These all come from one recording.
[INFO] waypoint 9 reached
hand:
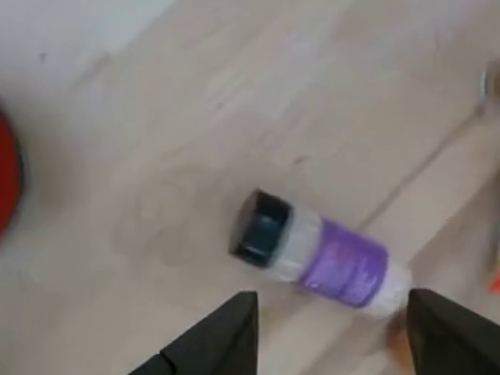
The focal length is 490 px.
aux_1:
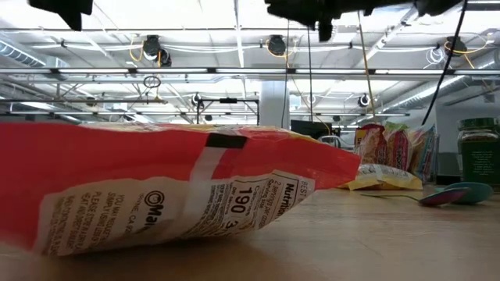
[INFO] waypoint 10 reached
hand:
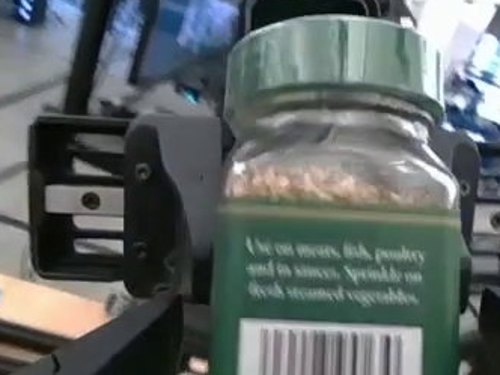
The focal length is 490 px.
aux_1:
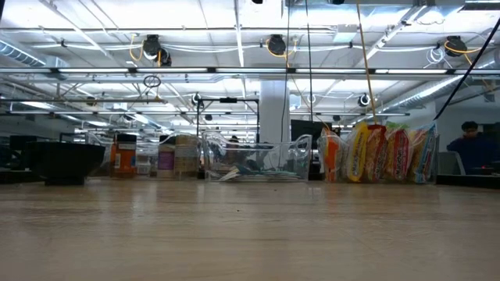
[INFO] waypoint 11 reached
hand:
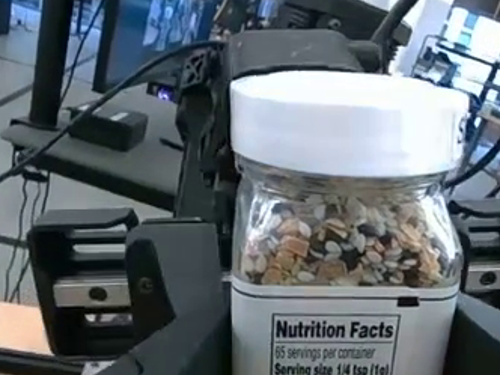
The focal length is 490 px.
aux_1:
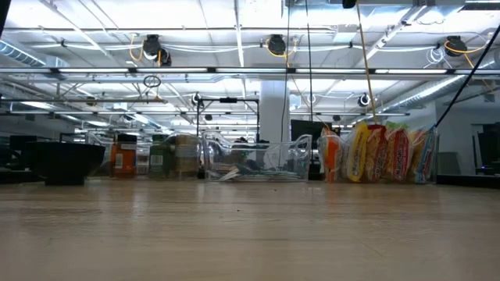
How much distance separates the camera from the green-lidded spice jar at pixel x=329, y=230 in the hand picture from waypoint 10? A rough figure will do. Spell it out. eight centimetres
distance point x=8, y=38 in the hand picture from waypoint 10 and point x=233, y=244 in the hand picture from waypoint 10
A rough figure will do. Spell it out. five hundred ninety centimetres
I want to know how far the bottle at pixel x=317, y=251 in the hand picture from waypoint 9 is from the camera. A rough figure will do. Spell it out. twenty-eight centimetres
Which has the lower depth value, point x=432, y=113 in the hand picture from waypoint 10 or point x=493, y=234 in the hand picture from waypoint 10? point x=432, y=113 in the hand picture from waypoint 10
